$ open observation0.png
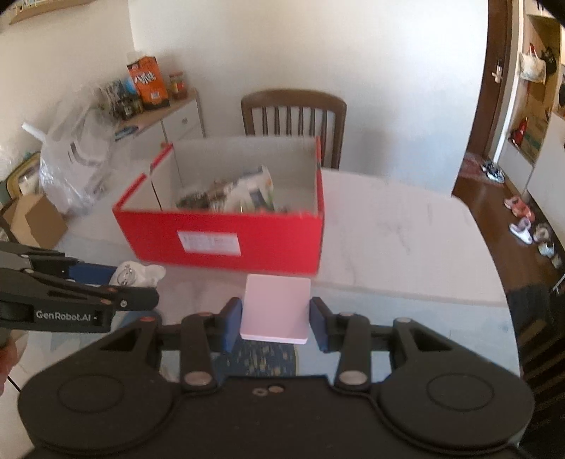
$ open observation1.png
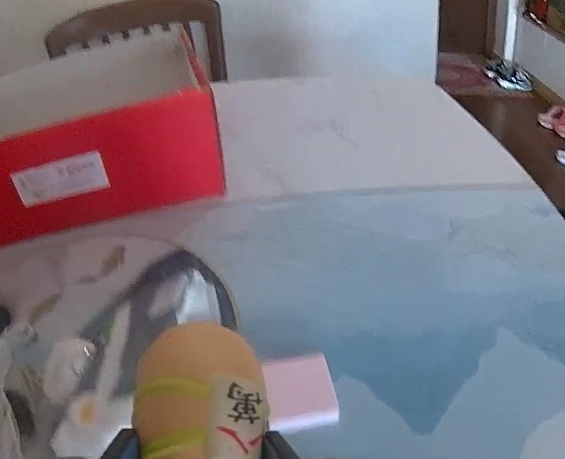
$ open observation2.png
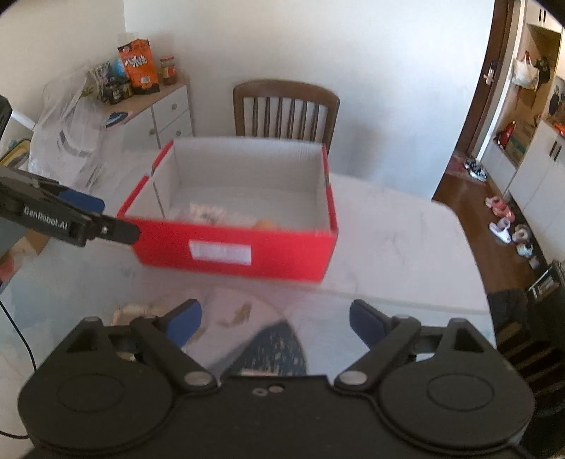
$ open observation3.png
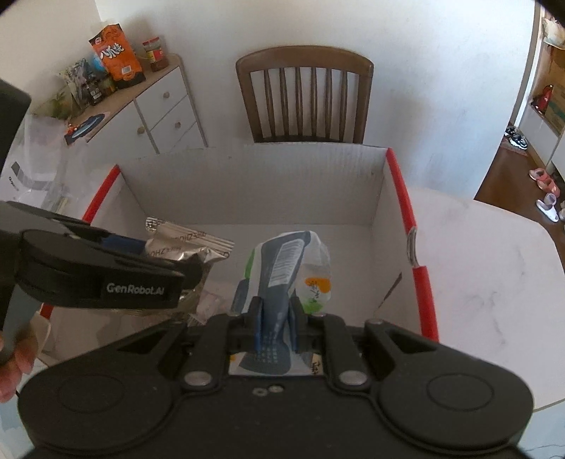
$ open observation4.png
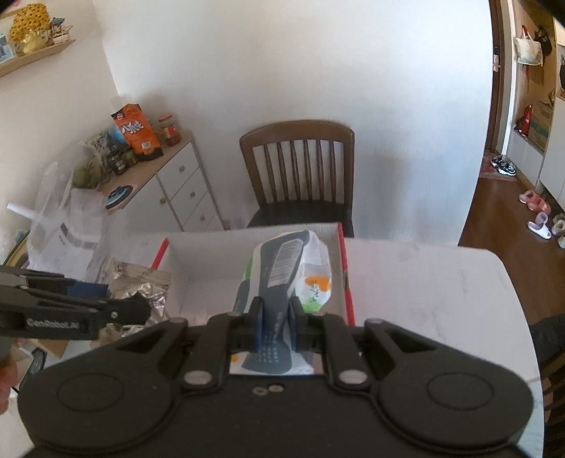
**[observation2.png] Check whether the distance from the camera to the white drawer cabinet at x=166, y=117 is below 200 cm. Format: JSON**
{"value": true}

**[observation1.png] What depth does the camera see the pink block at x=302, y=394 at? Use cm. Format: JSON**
{"value_cm": 27.1}

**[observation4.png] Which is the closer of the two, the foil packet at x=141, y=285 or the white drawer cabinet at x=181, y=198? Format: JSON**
{"value": "foil packet"}

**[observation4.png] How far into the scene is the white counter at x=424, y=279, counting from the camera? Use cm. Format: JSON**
{"value_cm": 39.0}

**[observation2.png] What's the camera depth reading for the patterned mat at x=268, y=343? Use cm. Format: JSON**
{"value_cm": 31.6}

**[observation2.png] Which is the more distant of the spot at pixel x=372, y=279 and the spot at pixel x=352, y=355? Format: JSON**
{"value": "spot at pixel x=372, y=279"}

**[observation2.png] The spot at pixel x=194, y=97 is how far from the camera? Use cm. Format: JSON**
{"value_cm": 110.2}

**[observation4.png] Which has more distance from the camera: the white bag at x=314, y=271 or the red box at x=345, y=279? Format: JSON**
{"value": "red box"}

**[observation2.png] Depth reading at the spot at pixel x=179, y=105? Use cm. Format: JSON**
{"value_cm": 102.5}

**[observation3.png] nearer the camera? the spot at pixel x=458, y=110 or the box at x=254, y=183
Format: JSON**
{"value": "box at x=254, y=183"}

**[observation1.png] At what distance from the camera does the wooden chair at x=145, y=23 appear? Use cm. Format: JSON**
{"value_cm": 115.7}

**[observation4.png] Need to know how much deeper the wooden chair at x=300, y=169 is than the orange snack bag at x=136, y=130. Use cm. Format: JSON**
{"value_cm": 21.0}

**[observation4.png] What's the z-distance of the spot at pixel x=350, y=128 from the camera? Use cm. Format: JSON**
{"value_cm": 89.2}

